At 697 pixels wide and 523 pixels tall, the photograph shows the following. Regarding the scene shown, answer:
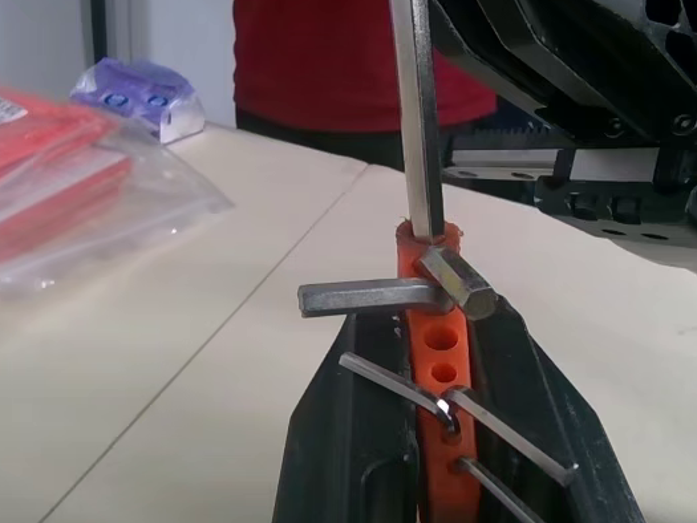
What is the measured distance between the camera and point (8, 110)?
0.357m

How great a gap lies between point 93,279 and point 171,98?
0.913ft

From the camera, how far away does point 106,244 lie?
1.053ft

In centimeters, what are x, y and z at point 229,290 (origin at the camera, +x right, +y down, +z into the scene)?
(-7.9, 1.9, 35.3)

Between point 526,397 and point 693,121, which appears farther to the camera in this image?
point 693,121

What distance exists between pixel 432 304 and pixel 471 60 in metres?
0.041

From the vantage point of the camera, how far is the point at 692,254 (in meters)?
0.112

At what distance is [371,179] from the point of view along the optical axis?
0.605 metres

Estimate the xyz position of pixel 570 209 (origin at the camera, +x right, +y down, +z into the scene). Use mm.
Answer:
(48, -11, 111)

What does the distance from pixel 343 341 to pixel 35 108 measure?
389 millimetres

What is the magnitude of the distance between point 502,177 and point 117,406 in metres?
0.211

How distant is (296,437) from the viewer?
0.199ft

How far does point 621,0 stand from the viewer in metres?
0.072

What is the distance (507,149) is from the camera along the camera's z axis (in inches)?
4.99

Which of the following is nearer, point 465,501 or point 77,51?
point 465,501

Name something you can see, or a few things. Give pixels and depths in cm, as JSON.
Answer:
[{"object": "red-orange plastic holder block", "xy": [436, 377], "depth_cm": 6.9}]

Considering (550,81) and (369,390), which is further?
(550,81)

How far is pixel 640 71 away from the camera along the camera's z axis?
0.271 ft
